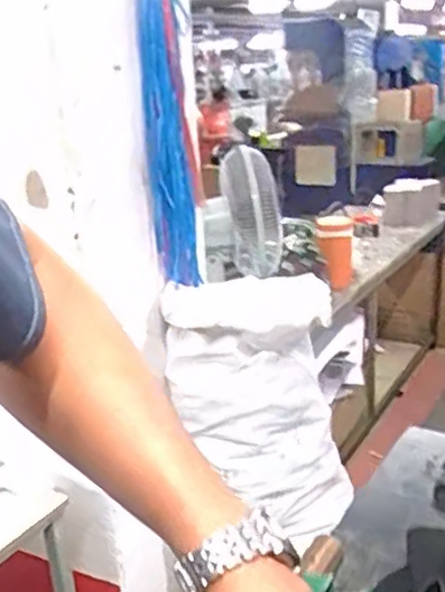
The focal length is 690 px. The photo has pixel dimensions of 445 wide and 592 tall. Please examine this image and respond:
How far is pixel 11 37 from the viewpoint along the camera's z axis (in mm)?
1337

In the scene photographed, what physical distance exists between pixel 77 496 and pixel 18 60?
0.906 meters

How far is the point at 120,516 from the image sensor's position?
59.69 inches

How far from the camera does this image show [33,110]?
1.417m

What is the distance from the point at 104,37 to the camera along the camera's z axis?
1.296 meters

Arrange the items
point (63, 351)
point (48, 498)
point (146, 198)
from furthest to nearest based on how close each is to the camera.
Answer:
point (146, 198)
point (48, 498)
point (63, 351)

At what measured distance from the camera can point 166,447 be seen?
1.315 feet

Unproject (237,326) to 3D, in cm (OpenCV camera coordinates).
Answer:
(3.2, 6.6, 148.9)

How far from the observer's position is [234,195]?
5.689 ft

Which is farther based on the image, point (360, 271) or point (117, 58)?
point (360, 271)

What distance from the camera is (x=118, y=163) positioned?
4.715 feet

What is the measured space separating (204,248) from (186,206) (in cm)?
27.4

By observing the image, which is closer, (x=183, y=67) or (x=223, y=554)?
(x=223, y=554)

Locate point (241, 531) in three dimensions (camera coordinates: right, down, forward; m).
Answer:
(0.010, 0.128, 0.370)

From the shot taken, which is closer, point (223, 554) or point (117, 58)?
point (223, 554)

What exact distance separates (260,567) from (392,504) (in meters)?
0.438

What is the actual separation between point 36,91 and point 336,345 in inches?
53.19

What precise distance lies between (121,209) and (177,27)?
0.386 metres

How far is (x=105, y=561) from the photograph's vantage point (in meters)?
1.523

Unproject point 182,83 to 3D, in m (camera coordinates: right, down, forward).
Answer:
(-0.082, -0.436, 1.433)

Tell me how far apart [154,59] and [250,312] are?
557 mm

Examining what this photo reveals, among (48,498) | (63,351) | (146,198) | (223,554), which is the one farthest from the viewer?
(146,198)

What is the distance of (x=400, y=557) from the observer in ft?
2.170
